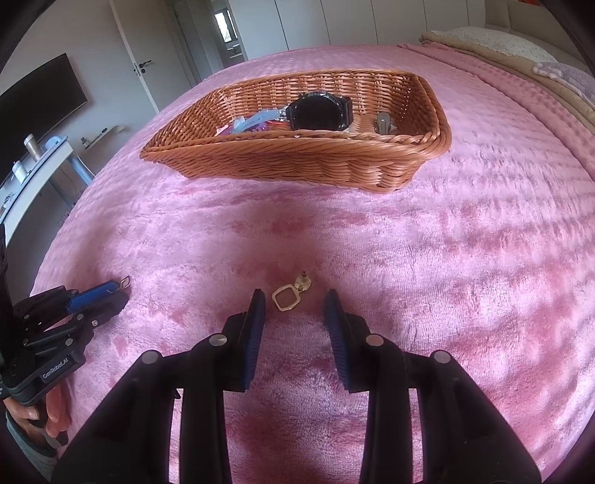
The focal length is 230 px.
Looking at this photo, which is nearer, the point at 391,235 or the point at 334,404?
the point at 334,404

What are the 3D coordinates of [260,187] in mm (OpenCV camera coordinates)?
(-32, -47, 194)

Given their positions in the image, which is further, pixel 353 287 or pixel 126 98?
pixel 126 98

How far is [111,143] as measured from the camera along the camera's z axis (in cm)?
125.1

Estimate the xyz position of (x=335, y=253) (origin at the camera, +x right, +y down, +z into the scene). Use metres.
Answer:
(0.024, 0.007, 0.139)

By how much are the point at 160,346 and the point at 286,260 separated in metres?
0.103

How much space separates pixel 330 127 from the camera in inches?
7.17

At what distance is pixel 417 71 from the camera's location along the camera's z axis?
15.61 inches

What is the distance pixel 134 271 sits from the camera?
0.166 metres

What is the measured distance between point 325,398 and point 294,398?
15 mm

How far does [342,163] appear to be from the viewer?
14.3 cm

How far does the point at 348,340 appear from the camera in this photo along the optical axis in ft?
0.259

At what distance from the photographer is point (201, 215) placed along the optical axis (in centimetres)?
18.8

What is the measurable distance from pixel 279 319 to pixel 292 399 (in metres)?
0.045

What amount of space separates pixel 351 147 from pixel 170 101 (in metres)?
2.609

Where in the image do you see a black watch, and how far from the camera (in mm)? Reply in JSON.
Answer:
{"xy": [318, 115], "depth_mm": 177}

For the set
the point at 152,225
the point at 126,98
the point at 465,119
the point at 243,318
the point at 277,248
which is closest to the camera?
the point at 243,318

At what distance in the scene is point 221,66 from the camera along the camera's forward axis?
2759mm
